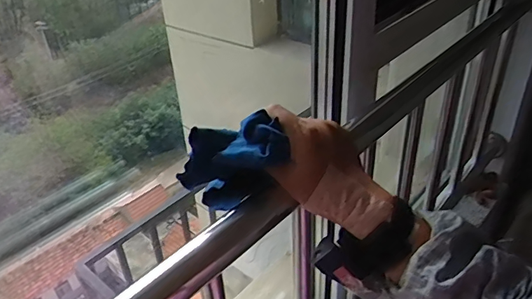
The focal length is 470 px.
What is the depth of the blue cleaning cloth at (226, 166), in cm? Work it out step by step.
Endpoints: (188, 160), (290, 160)
True size ≈ 9.1 cm
Size in pixels = 290 − 188 = 102 px
Depth = focal length × true size / size in pixels = 470 × 9.1 / 102 = 41.9 cm
